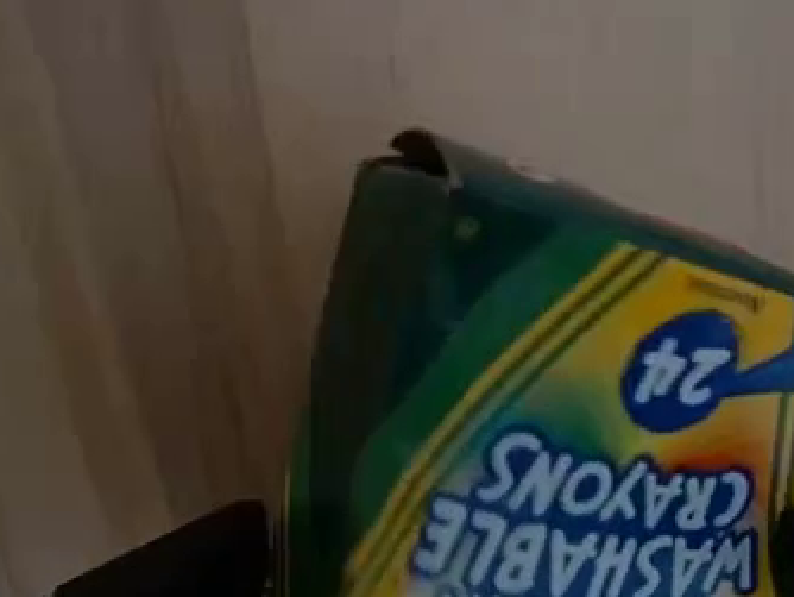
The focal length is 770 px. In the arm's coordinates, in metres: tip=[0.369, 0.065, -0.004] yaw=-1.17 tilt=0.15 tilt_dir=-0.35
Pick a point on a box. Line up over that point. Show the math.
Box: pixel (583, 572)
Where the gripper would land: (540, 548)
Error right in the picture ≈ 0.001 m
Error up in the picture ≈ 0.005 m (measured parallel to the ground, though from here the point appears below the landing spot)
Picture right, in the arm's axes = (cos(yaw), sin(yaw)) = (cos(-1.17), sin(-1.17)) = (0.390, -0.921)
Picture up, in the arm's axes = (-sin(yaw), cos(yaw)) = (0.921, 0.390)
Move = error right × picture right + error up × picture up = 0.001 × (0.390, -0.921) + 0.005 × (0.921, 0.390) = (0.005, 0.001) m
New position = tip + move = (0.369, 0.065) + (0.005, 0.001) = (0.374, 0.066) m
Distance to move = √(0.005² + 0.001²) = 0.005 m
Lined up before moving (within 0.02 m)? 0.005 < 0.02, so yes
